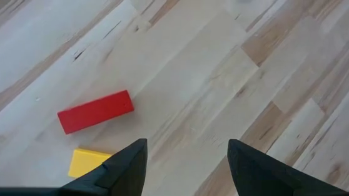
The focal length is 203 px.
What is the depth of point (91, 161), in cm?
21.5
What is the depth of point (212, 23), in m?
0.259
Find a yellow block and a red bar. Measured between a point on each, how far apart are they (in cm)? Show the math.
Yellow block: at (87, 163), depth ~ 21.4 cm
Red bar: at (95, 112), depth ~ 21.6 cm
Offset across the image ~ 5.5 cm
Depth offset = 21.6 - 21.4 = 0.2 cm
Straight-line distance = sqrt(offset across the image**2 + depth offset**2) = sqrt(5.5**2 + 0.2**2) = 5.5 cm
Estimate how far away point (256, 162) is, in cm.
7.9
